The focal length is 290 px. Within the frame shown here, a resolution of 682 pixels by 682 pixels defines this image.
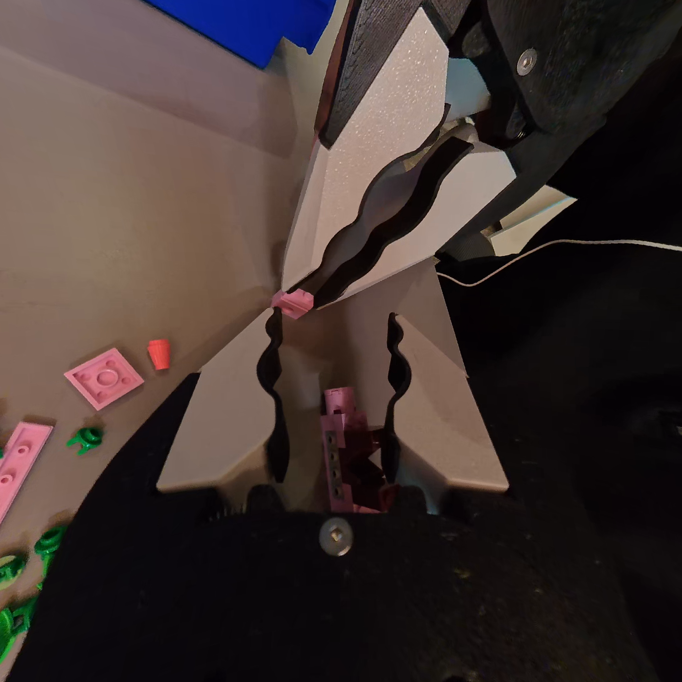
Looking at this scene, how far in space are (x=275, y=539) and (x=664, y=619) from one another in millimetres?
312

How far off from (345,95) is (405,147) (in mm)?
25

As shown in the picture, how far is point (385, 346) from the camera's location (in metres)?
0.198

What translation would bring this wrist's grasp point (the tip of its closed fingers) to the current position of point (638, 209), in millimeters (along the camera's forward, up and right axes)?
(64, 85, 225)

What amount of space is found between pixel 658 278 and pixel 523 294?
8.2 cm

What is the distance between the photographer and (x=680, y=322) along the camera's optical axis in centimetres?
18.7

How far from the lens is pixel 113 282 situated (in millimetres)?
113

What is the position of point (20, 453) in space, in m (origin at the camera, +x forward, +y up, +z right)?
(0.086, -0.034, -0.097)

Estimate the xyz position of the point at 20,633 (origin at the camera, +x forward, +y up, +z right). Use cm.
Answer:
(7.9, -8.1, -8.8)

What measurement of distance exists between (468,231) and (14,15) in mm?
205

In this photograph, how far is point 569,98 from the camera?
3.69 inches

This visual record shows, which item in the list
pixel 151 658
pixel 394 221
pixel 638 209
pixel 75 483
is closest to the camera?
pixel 151 658

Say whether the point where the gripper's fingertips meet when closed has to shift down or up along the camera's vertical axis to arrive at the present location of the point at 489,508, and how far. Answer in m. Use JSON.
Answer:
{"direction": "down", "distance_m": 0.048}

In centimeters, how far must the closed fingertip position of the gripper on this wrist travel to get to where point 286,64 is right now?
20.2

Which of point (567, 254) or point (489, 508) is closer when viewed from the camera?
point (489, 508)

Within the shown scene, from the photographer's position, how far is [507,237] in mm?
1975

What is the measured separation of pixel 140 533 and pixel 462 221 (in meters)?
0.142

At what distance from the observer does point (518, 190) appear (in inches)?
4.61

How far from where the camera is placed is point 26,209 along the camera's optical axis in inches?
4.05

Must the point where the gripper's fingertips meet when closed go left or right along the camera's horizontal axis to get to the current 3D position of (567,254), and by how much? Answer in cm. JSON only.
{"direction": "right", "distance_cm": 19.5}

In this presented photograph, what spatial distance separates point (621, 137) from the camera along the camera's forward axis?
232 millimetres

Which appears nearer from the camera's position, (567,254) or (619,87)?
(619,87)

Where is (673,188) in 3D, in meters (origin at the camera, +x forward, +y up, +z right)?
(0.203, 0.108, 0.236)

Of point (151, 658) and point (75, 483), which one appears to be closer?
point (151, 658)

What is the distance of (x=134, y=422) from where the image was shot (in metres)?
0.106

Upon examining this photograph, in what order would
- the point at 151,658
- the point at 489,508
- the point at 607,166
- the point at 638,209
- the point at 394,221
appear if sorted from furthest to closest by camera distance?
the point at 607,166, the point at 638,209, the point at 394,221, the point at 489,508, the point at 151,658

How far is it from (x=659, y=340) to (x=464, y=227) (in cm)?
18.2
